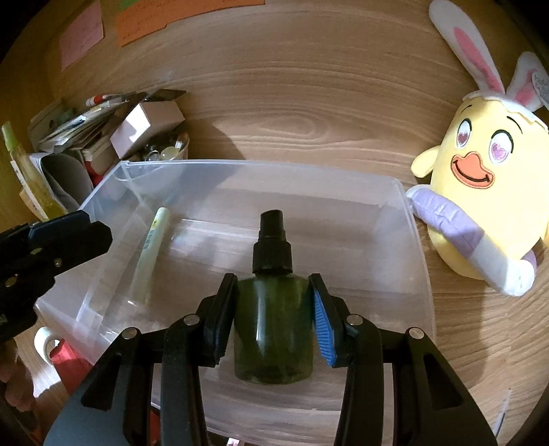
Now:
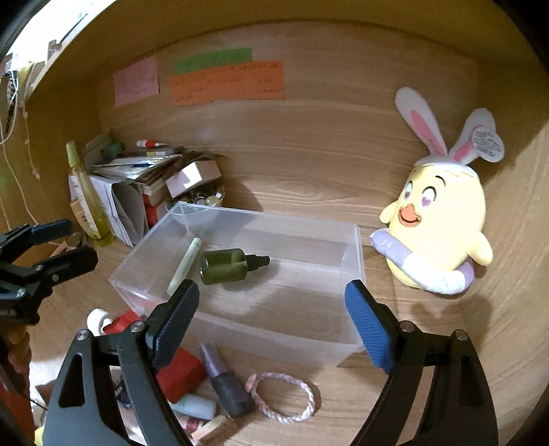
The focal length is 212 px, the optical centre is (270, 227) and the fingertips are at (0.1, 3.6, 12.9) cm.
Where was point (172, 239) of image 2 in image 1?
[118, 215]
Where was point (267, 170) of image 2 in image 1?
[246, 104]
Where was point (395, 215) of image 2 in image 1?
[442, 168]
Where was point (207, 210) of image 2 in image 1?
[163, 168]
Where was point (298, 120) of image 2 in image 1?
[286, 29]
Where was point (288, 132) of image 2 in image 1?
[272, 47]
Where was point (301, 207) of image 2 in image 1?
[298, 153]
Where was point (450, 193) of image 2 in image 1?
[528, 145]
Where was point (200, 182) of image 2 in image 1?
[150, 129]
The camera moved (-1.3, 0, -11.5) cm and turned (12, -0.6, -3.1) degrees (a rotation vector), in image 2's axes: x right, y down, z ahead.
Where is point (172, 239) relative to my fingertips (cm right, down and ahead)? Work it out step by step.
Same point in image 1: (118, 215)
Lens distortion: too large to triangulate
Depth ≈ 29.0 cm
Right of the camera ≈ -14.5 cm
Down from the camera ≈ 1.8 cm
Offset = (right, down, depth) - fingertips = (-14.5, 1.8, 29.0) - (0.1, 3.6, 12.9) = (-14.6, -1.8, 16.1) cm
Would closing now pinch that exact spot? no
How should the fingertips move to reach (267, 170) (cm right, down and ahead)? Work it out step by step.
Same point in image 1: (246, 104)
Lens distortion: too large to triangulate
Depth ≈ 35.9 cm
Right of the camera ≈ -0.6 cm
Down from the camera ≈ -9.9 cm
Offset = (right, down, depth) - fingertips = (-0.6, -9.9, 35.9) - (0.1, 3.6, 12.9) = (-0.7, -13.5, 23.0) cm
Would closing now pinch that exact spot? no
